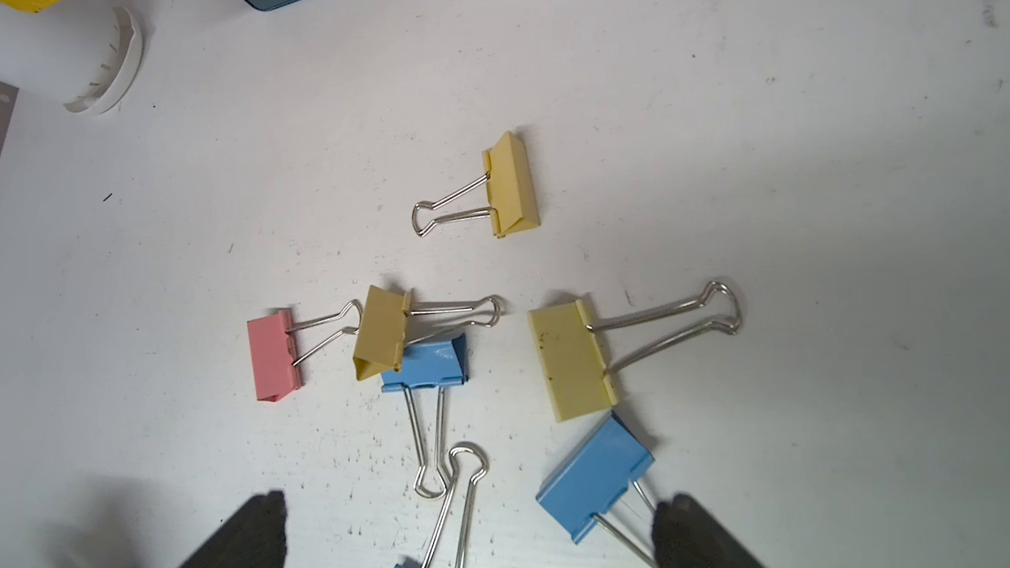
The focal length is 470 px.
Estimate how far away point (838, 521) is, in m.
0.18
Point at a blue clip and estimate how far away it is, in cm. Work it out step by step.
Position in the image: (581, 490)
Endpoints: (557, 521), (634, 437)
Size in the image = √((634 - 557)² + (521 - 437)²) = 114 px
Physical size ≈ 5.0 cm
Distance from the camera = focal length · physical size / size in the image = 470 · 5.0 / 114 = 20.6 cm
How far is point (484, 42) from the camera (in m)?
0.31
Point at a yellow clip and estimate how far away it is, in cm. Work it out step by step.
Position in the image: (378, 349)
Endpoints: (374, 374), (388, 291)
Size in the image = √((388 - 374)² + (374 - 291)²) = 84 px
Physical size ≈ 4.8 cm
Distance from the camera = focal length · physical size / size in the image = 470 · 4.8 / 84 = 26.9 cm
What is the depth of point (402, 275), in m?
0.29
